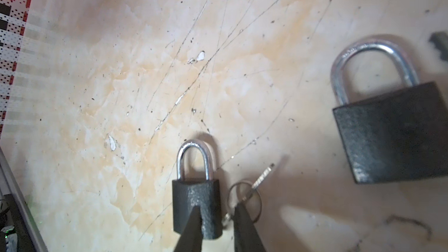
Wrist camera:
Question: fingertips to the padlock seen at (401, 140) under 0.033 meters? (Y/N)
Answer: N

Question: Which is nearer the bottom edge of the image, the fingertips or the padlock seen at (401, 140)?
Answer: the fingertips

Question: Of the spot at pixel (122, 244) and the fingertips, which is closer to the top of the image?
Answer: the fingertips

